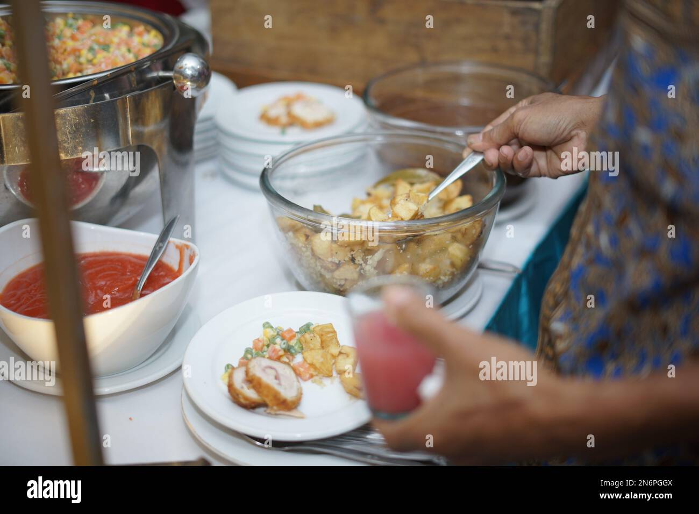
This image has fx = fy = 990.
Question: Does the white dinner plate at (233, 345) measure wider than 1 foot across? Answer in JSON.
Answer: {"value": false}

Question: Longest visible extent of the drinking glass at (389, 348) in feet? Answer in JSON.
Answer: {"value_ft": 0.4}

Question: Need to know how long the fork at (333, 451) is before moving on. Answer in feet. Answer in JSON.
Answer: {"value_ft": 0.7}

